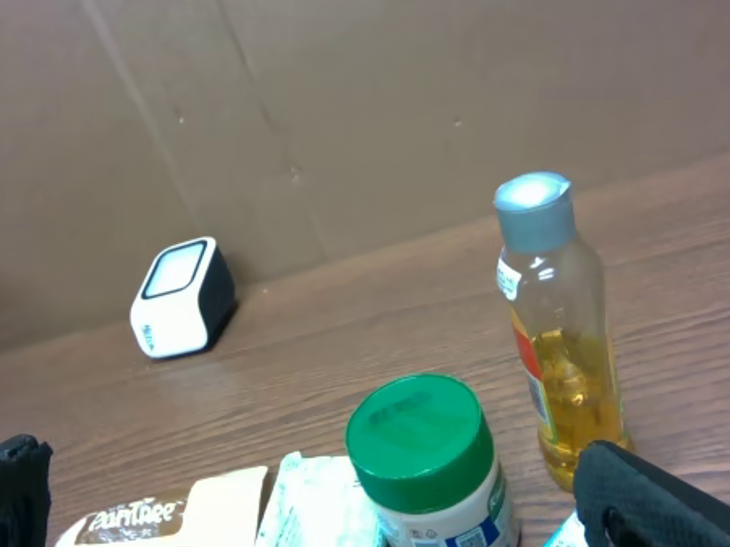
[request] For alignment with the barcode at 476,536, is a rightward move of the end effector required? Answer in JSON.
[reply] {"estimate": true}
[request] What's the vertical misalignment between the gripper heading and the barcode at 476,536, seen in the wrist cam? (Unit: centimetres) Answer in JSON. Use signs: + is down.
[reply] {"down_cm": 13}
[request] How far ahead of the fingertips, along the approach axis, is the barcode at 476,536? (Unit: centimetres) Answer in JSON.
[reply] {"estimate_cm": 9}
